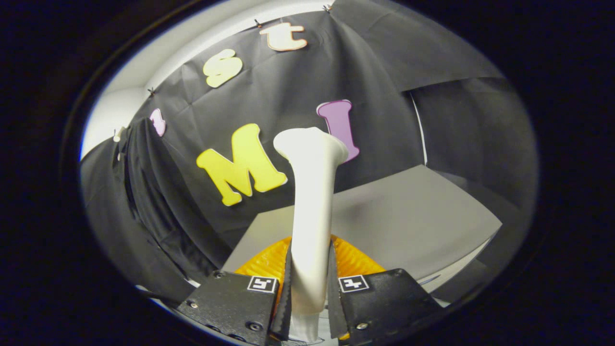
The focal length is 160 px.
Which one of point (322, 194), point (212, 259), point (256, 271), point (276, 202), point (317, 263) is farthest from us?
point (276, 202)

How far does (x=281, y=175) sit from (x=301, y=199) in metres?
0.499

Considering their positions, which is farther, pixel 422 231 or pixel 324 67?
pixel 324 67

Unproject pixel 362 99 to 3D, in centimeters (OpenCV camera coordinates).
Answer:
(19.7, -33.7, 51.2)

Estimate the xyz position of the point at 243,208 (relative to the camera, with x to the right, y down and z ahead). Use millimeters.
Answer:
(-313, 176, 650)

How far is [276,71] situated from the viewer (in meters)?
0.466

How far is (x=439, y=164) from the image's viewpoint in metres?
0.469

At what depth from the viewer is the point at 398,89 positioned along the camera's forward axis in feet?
1.447

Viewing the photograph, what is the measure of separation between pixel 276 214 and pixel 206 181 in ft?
1.363

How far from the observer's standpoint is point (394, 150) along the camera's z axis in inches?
22.29

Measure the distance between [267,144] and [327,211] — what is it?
511 mm

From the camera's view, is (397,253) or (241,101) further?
(241,101)

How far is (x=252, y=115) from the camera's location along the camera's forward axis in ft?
1.744

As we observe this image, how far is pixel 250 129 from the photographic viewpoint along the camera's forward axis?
54.8 cm

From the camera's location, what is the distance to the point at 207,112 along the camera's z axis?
51.5 centimetres

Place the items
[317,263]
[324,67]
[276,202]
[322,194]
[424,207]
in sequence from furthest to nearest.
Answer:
[276,202] → [324,67] → [424,207] → [322,194] → [317,263]

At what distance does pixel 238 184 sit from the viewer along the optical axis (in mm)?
614

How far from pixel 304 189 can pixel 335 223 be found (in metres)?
0.215

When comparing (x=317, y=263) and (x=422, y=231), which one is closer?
(x=317, y=263)

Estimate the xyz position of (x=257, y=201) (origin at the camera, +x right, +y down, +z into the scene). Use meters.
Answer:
(-0.238, 0.131, 0.644)

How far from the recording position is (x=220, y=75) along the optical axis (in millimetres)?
457

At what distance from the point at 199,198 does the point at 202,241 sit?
45.5 centimetres

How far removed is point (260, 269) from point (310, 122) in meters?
0.556
